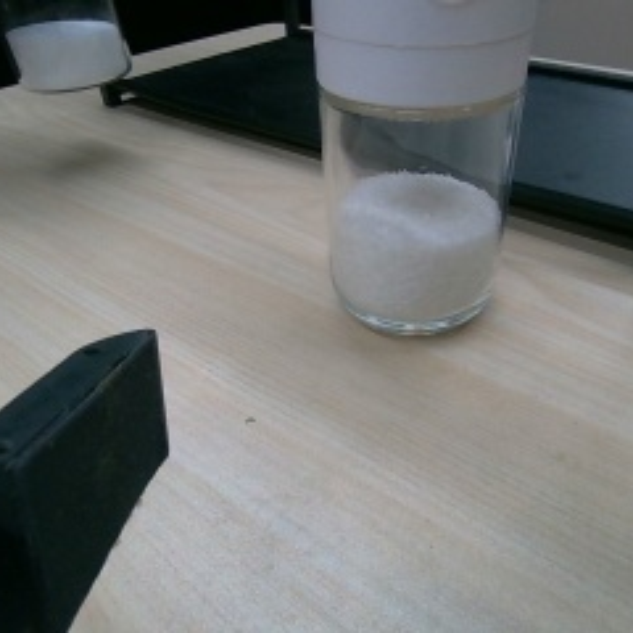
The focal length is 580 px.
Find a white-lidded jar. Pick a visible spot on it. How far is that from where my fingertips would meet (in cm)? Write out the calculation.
Where the fingertips would meet: at (400, 350), depth ~ 11.2 cm
White-lidded jar: at (420, 59), depth ~ 13.8 cm
Ahead = object depth - fingertip depth = 13.8 - 11.2 = 2.6 cm
Right of the fingertips ~ 0.7 cm
Down from the fingertips ~ -6.9 cm
Distance = sqrt(ahead**2 + right**2 + down**2) = sqrt(2.6**2 + 0.7**2 + (-6.9)**2) = 7.4 cm
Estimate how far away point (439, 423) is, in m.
0.170
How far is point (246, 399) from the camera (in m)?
0.179
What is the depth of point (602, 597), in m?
0.128
